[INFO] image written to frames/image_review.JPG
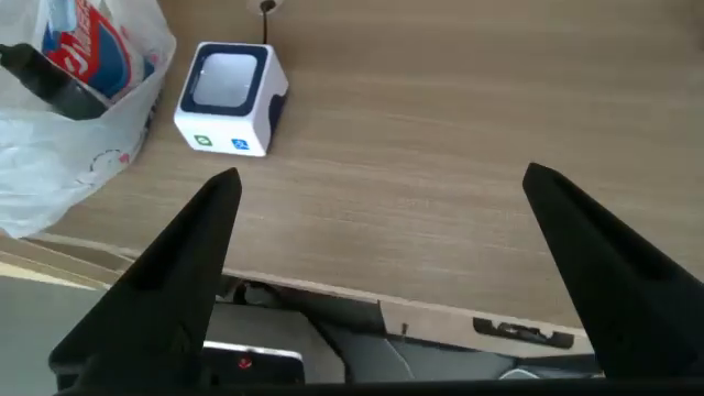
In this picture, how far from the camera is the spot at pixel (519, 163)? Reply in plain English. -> Seen from the camera, the spot at pixel (519, 163) lies at a depth of 0.344 m.
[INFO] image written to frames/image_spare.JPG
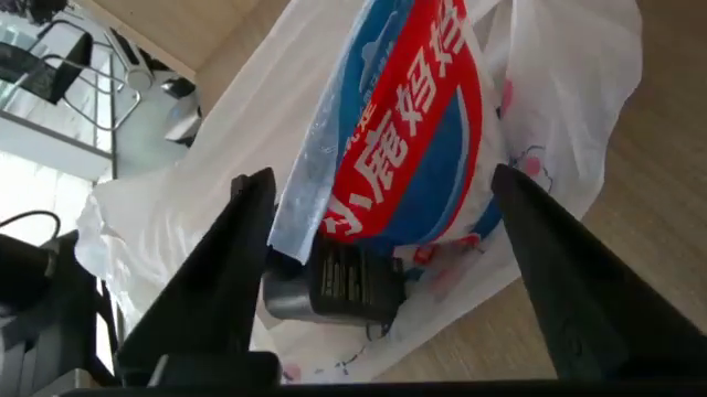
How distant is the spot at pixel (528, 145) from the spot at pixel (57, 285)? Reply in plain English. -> The real-world distance between the spot at pixel (57, 285) and the spot at pixel (528, 145) is approximately 0.545 m.
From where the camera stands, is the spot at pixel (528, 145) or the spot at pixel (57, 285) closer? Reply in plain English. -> Comparing how far the spot at pixel (528, 145) and the spot at pixel (57, 285) are from the camera, the nearer is the spot at pixel (528, 145).
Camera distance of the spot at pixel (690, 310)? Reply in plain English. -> The spot at pixel (690, 310) is at a depth of 0.128 m.
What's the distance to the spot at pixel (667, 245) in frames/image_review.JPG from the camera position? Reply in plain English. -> The camera is separated from the spot at pixel (667, 245) in frames/image_review.JPG by 0.307 m.
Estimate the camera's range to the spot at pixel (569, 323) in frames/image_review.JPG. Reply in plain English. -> In camera coordinates, the spot at pixel (569, 323) in frames/image_review.JPG has a depth of 0.287 m.
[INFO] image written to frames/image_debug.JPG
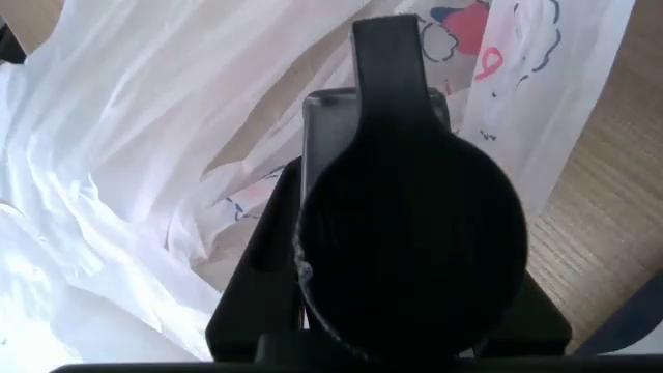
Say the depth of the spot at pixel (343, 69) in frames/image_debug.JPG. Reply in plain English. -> The estimated depth of the spot at pixel (343, 69) in frames/image_debug.JPG from the camera is 0.206 m.
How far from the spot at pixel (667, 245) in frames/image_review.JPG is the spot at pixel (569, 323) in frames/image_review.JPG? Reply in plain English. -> The real-world distance between the spot at pixel (569, 323) in frames/image_review.JPG and the spot at pixel (667, 245) in frames/image_review.JPG is approximately 0.115 m.
